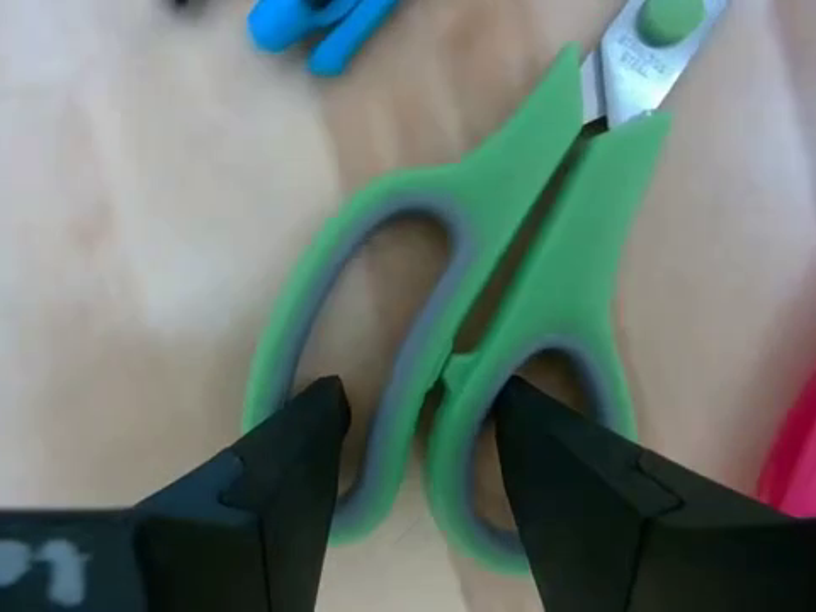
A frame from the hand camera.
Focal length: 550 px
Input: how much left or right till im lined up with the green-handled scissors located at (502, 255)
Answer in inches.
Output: 0.5 to the right
